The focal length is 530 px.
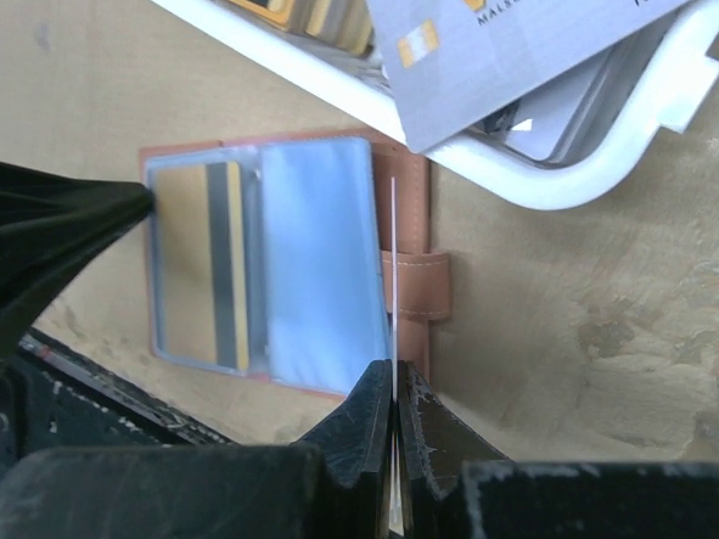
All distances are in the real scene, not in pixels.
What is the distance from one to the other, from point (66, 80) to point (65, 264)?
14.5 centimetres

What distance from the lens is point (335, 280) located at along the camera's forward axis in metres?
0.194

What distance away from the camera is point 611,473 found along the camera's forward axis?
3.1cm

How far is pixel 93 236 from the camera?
0.713ft

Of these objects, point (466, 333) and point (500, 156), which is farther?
point (466, 333)

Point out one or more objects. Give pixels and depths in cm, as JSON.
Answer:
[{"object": "thin pale sheet", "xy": [394, 265], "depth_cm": 17.7}]

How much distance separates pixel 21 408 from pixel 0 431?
0.105 ft

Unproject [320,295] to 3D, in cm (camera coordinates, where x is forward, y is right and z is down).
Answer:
(19.9, -1.4, 1.0)

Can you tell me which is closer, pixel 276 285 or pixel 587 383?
pixel 587 383

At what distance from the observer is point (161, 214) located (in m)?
0.246

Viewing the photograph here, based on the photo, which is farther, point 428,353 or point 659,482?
point 428,353

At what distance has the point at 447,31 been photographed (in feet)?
0.418

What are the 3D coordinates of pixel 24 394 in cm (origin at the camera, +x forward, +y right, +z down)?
(37.5, -22.7, 8.6)

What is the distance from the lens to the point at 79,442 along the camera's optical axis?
0.345m

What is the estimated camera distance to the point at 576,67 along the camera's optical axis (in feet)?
0.387

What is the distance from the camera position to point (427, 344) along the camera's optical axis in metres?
0.186

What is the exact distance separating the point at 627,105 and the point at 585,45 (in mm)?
15

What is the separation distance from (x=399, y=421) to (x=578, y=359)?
84 mm
